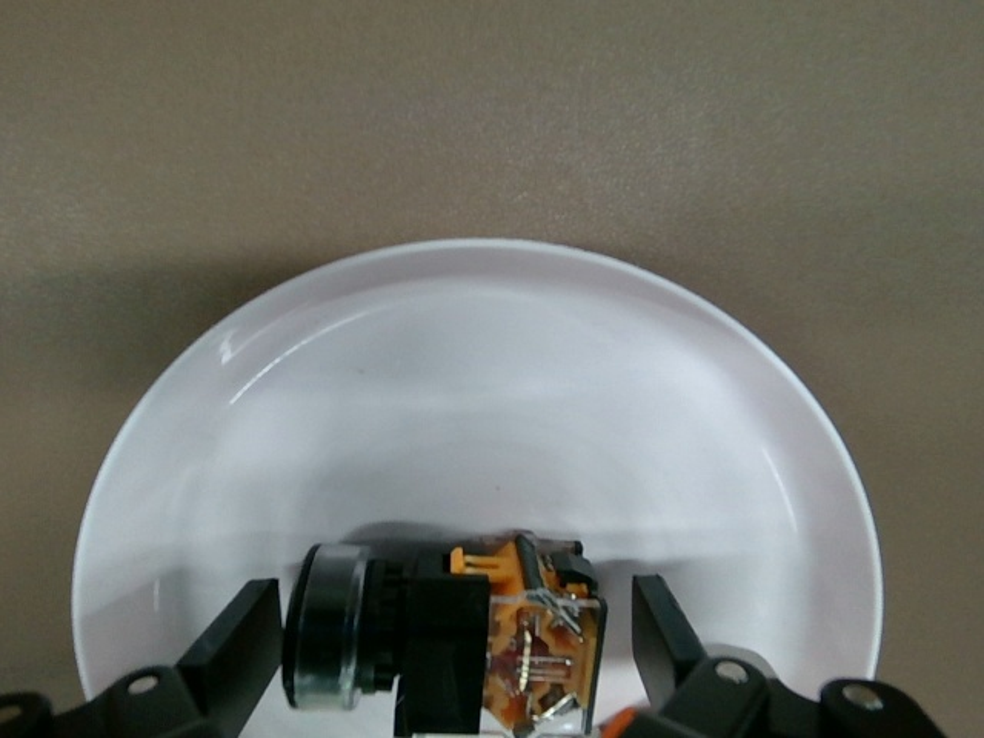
Which way should you move, and how far in each direction, so you point directly at the white plate near [442, 388]? I need it in millimeters.
2 mm to the left, 58 mm up
Please tell me the depth of the white plate near [442, 388] as seen from the camera. I need it in millimeters.
about 138 mm
